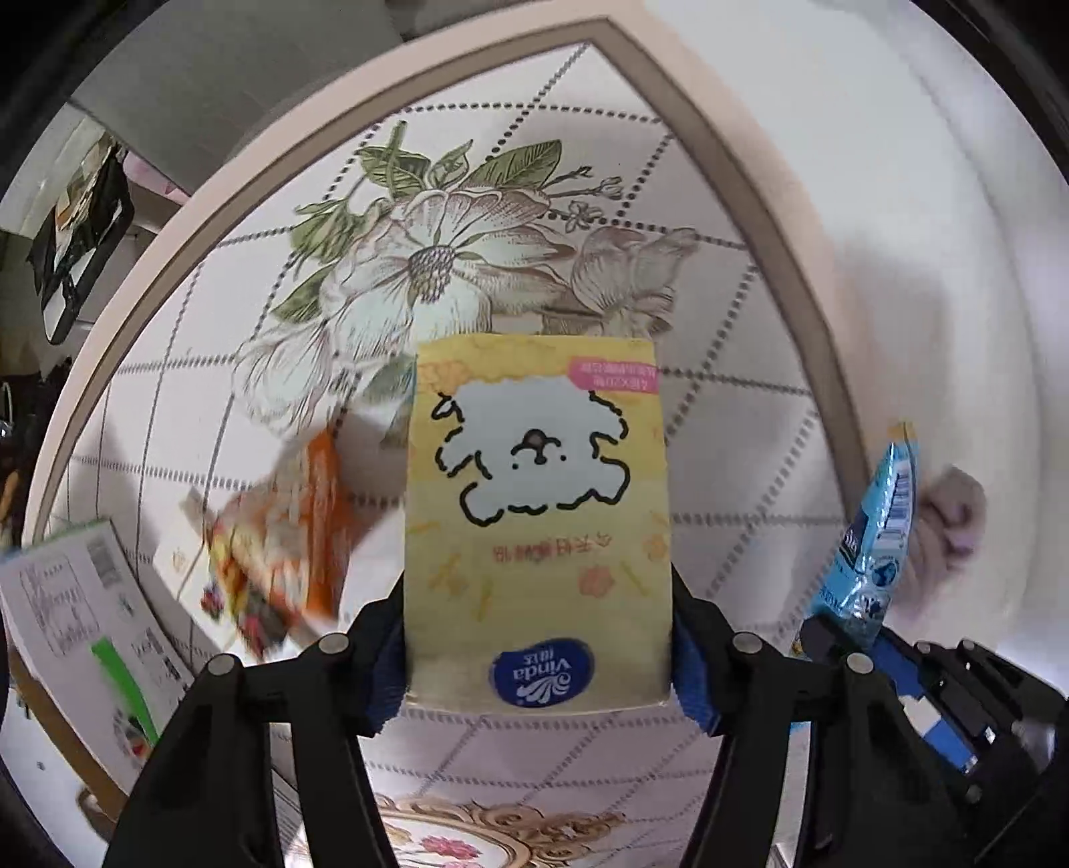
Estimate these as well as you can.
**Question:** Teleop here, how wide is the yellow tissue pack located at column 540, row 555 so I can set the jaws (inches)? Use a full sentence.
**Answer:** The width of the yellow tissue pack located at column 540, row 555 is 2.2 in.

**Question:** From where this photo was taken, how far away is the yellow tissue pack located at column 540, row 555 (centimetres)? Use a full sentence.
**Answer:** The distance between the lens and the yellow tissue pack located at column 540, row 555 is 8.1 cm.

